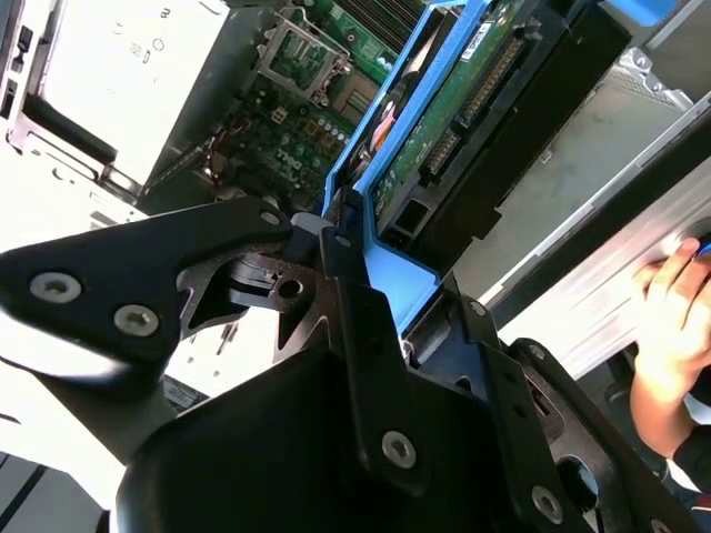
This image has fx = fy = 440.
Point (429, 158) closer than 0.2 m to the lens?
Yep.
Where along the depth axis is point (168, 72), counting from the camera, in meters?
0.254
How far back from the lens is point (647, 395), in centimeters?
57.0
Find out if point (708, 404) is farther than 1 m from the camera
Nope.
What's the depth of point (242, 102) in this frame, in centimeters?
39.2
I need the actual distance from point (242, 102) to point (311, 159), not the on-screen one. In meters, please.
0.079
